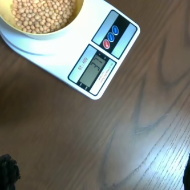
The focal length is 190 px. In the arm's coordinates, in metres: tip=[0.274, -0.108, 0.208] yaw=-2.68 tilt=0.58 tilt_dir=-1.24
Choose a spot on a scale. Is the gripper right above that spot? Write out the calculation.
Scale: at (107, 51)
Going straight down, the gripper lands at: (90, 138)
Gap right in the image: about 0.024 m
Gap up in the image: about 0.143 m
Image right, in the arm's axes = (cos(yaw), sin(yaw)) = (cos(-2.68), sin(-2.68)) = (-0.895, -0.445)
Image up, in the arm's axes = (-sin(yaw), cos(yaw)) = (0.445, -0.895)
Move = gap right * image right + gap up * image up = 0.024 * (-0.895, -0.445) + 0.143 * (0.445, -0.895) = (0.042, -0.139) m
Goal = tip + move = (0.274, -0.108) + (0.042, -0.139) = (0.316, -0.247) m
Distance to move = sqrt(0.042^2 + (-0.139)^2) = 0.145 m
Lined up (within 0.02 m)? 0.145 >= 0.02, so no
